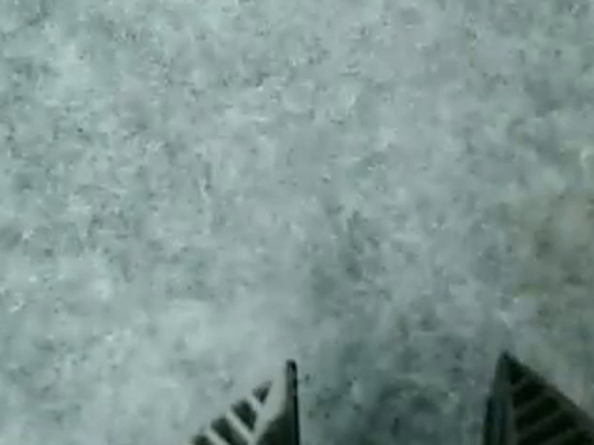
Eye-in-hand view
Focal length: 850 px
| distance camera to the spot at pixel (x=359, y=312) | 15.0 cm |
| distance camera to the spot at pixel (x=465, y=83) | 16.0 cm |
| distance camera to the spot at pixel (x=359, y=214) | 15.5 cm |
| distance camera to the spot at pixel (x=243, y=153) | 16.2 cm |
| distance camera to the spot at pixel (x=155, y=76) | 16.9 cm |
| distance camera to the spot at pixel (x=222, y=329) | 15.3 cm |
